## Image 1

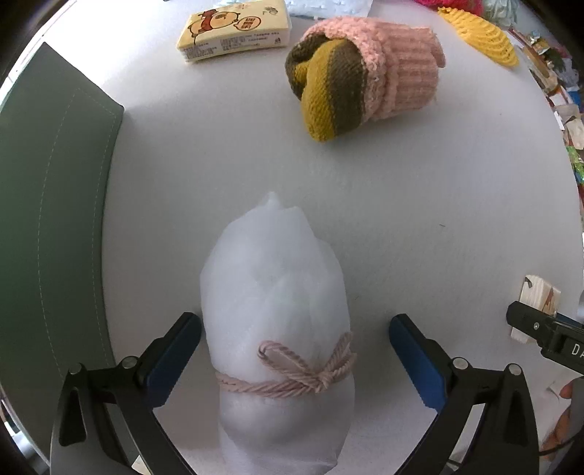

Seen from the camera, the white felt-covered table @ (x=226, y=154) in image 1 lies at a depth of 10 cm.
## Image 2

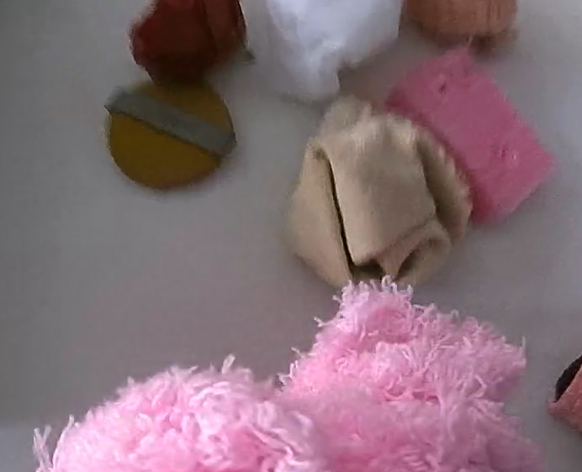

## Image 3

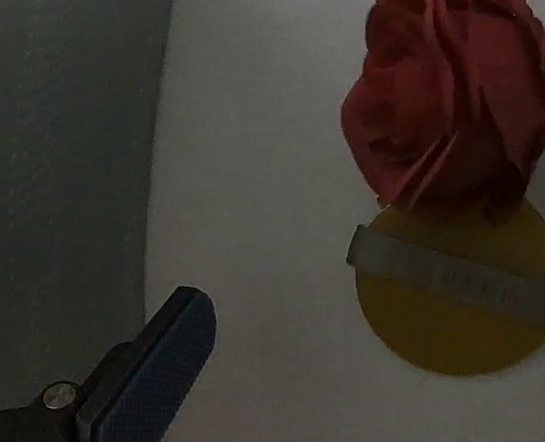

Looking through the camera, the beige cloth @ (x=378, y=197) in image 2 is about 17 cm away.
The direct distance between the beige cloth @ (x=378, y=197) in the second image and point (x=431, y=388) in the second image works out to 9 cm.
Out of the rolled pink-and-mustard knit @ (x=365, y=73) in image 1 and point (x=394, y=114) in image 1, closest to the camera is the rolled pink-and-mustard knit @ (x=365, y=73) in image 1.
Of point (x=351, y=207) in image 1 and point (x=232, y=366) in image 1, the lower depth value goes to point (x=232, y=366) in image 1.
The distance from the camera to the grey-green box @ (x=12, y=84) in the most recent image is 10 cm.
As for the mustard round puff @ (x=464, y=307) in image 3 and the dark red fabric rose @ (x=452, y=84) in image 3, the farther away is the mustard round puff.
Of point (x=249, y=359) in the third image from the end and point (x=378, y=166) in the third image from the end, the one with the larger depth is point (x=378, y=166) in the third image from the end.
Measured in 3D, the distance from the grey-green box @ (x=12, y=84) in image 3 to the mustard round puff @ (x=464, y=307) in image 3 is 12 cm.
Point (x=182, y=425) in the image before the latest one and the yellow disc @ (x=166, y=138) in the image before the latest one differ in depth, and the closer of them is point (x=182, y=425) in the image before the latest one.
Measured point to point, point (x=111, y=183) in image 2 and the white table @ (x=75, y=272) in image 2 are 4 cm apart.
